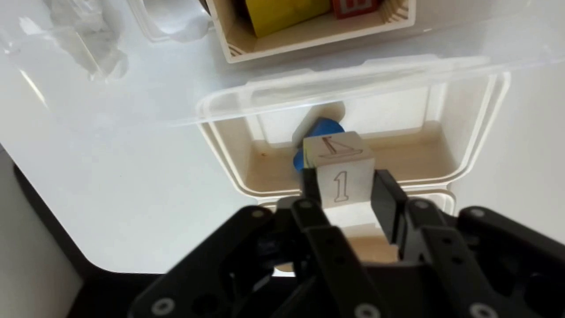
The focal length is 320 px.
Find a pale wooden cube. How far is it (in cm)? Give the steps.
Position in the image: (338, 153)
Endpoints: (335, 134), (345, 204)
Apparent size = √((345 − 335)² + (204 − 134)²) = 71 px
True size ≈ 3.9 cm
Depth = focal length × true size ÷ apparent size = 320 × 3.9 ÷ 71 = 17.6 cm
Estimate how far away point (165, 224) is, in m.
0.472
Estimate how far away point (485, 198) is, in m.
0.405
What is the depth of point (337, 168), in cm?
15.6
